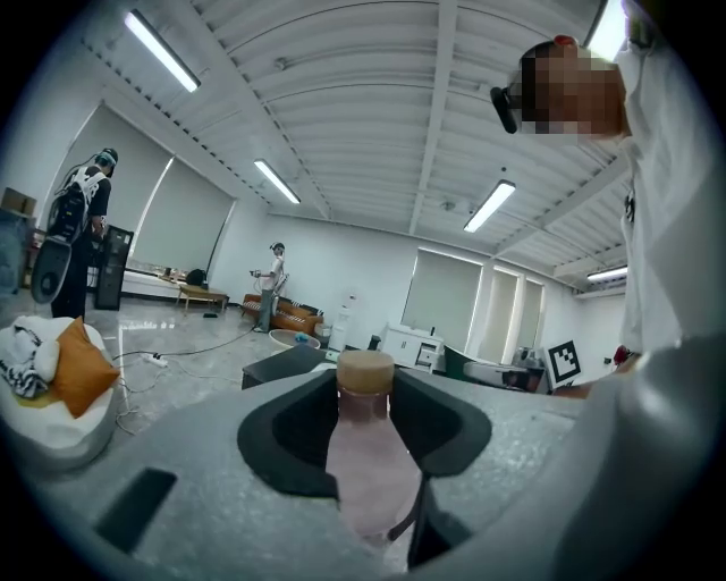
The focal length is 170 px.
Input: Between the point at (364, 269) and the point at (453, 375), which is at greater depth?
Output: Between the point at (364, 269) and the point at (453, 375), the more distant from the lens is the point at (364, 269).
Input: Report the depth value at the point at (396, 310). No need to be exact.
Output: From the lens, the point at (396, 310) is about 3.5m away.
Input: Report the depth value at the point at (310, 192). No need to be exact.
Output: From the lens, the point at (310, 192) is about 2.8m away.
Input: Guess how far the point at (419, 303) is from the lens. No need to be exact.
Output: The point at (419, 303) is at a depth of 3.6m.
